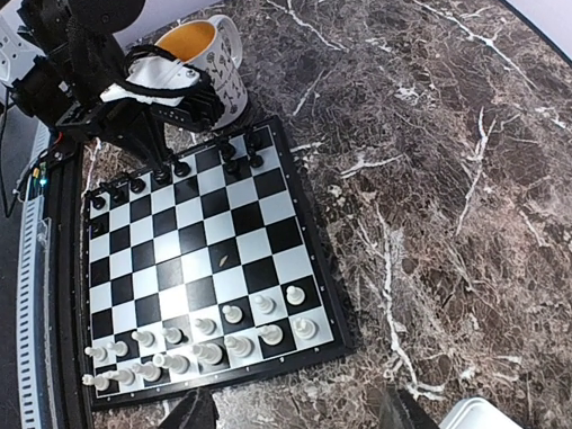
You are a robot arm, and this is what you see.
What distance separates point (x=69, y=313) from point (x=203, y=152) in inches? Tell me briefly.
Measured point to point, point (x=69, y=313) and point (x=203, y=152) are 10.3 inches apart.
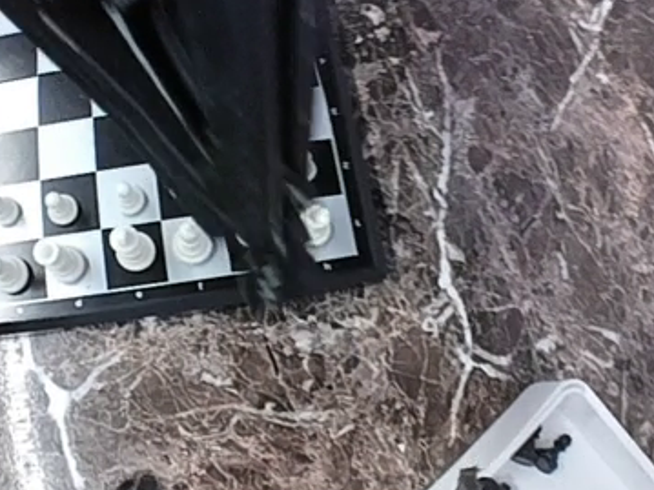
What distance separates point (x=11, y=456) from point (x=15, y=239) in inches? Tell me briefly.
Measured point to point, point (x=11, y=456) and point (x=15, y=239) are 4.5 inches apart.
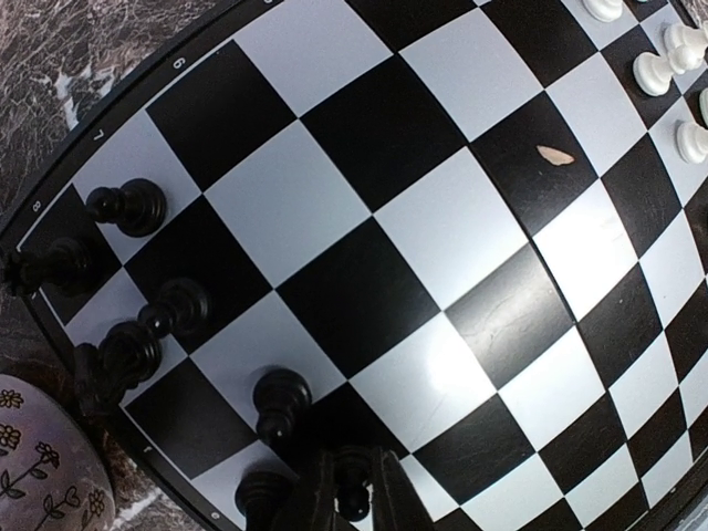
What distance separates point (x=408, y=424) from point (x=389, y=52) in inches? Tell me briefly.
Measured point to point, point (x=408, y=424) and point (x=389, y=52) are 4.1 inches apart.
